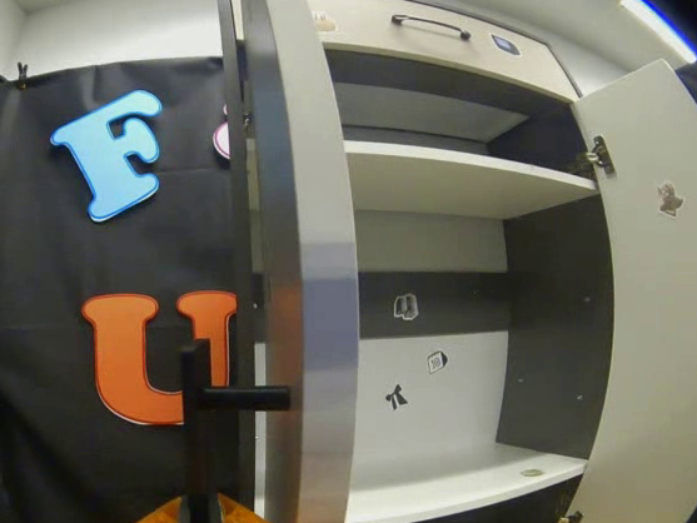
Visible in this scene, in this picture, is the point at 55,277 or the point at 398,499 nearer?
the point at 398,499

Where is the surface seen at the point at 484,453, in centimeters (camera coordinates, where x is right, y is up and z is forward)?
(23.9, -31.4, 54.0)

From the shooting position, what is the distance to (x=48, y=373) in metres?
0.532

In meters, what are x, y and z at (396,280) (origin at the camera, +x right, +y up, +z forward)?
(0.070, -0.030, 0.582)

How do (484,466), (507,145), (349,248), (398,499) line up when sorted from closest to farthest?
(349,248)
(398,499)
(484,466)
(507,145)

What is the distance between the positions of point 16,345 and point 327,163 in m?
0.739

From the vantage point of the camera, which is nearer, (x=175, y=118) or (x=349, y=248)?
(x=349, y=248)

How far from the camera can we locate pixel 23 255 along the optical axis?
0.554 meters

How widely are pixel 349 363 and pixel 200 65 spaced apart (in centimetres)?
87.9

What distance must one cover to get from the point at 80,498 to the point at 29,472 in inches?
4.81

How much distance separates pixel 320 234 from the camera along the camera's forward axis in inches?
3.72

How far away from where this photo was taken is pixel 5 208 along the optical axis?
0.550m

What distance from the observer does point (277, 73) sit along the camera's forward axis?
0.105 m

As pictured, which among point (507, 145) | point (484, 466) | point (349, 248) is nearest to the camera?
point (349, 248)

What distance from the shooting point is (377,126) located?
0.608 m

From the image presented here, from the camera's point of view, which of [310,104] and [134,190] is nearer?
[310,104]

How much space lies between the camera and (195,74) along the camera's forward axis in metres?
0.734

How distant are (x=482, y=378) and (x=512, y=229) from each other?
26.9cm

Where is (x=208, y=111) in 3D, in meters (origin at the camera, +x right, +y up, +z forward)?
(-0.251, 0.351, 0.723)

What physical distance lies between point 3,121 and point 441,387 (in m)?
1.019

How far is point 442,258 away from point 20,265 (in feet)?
2.397

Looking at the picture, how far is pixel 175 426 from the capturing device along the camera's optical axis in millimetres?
600

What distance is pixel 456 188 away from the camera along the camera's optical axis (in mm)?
470
